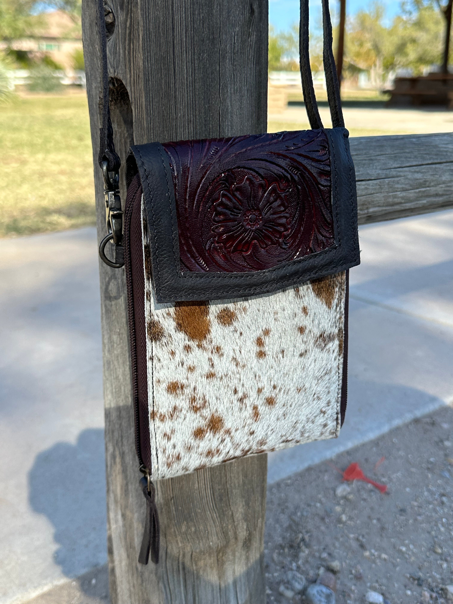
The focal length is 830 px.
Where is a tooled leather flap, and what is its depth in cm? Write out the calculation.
Pixel: (249, 213)
Edges: (149, 228), (356, 197)
Size in pixels = sqrt((356 - 149)^2 + (228 - 197)^2) = 209 px
Physical size: about 11.5 cm
Depth = focal length * physical size / size in pixels = 830 * 11.5 / 209 = 45.7 cm
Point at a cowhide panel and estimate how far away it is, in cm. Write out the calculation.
Pixel: (243, 373)
Edges: (150, 417), (342, 326)
Size in pixels = sqrt((342 - 150)^2 + (417 - 326)^2) = 212 px
Physical size: about 12.4 cm
Depth = focal length * physical size / size in pixels = 830 * 12.4 / 212 = 48.5 cm
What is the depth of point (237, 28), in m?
0.488
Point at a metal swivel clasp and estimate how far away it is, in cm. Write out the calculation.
Pixel: (112, 217)
Edges: (106, 160), (115, 267)
Size in pixels = sqrt((115 - 106)^2 + (267 - 160)^2) = 107 px
Physical size: about 6.0 cm
Depth = focal length * physical size / size in pixels = 830 * 6.0 / 107 = 46.5 cm
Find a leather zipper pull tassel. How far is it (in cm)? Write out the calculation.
Pixel: (150, 525)
Edges: (147, 478), (151, 561)
Size in pixels = sqrt((151 - 147)^2 + (561 - 478)^2) = 83 px
Physical size: about 5.2 cm
Depth = focal length * physical size / size in pixels = 830 * 5.2 / 83 = 52.0 cm
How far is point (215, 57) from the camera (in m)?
0.485
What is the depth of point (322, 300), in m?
0.503
